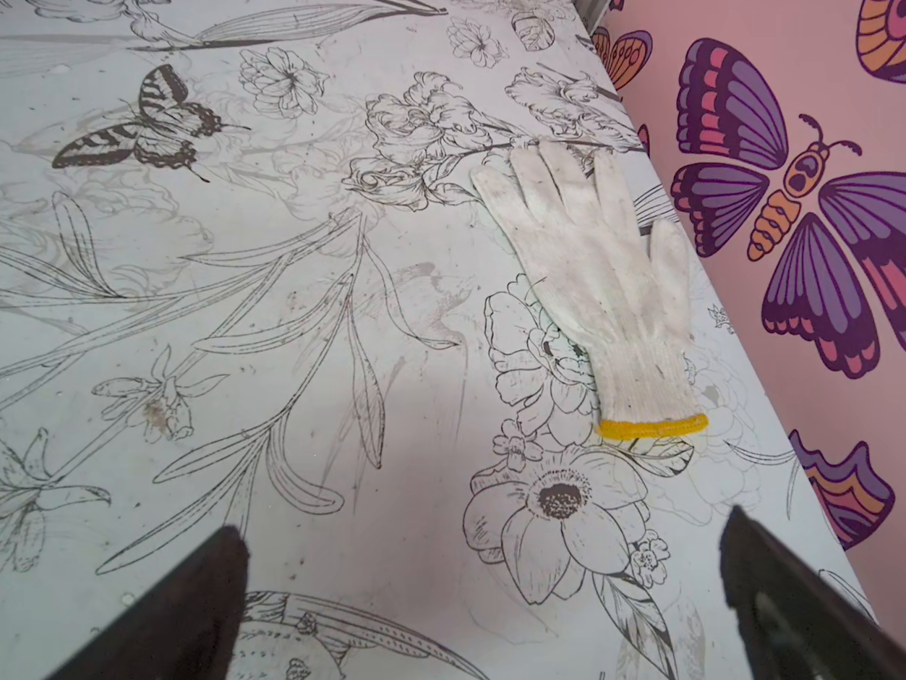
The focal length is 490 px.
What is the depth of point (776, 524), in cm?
26.9
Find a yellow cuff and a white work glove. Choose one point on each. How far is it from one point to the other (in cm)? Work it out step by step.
Yellow cuff: at (616, 431), depth ≈ 25.8 cm
White work glove: at (616, 295), depth ≈ 31.1 cm
Difference across the image ≈ 6.7 cm
Depth difference = 31.1 - 25.8 = 5.3 cm
Distance = √(difference across the image² + depth difference²) = √(6.7² + 5.3²) = 8.5 cm
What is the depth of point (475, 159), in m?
0.346
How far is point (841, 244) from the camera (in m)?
0.323
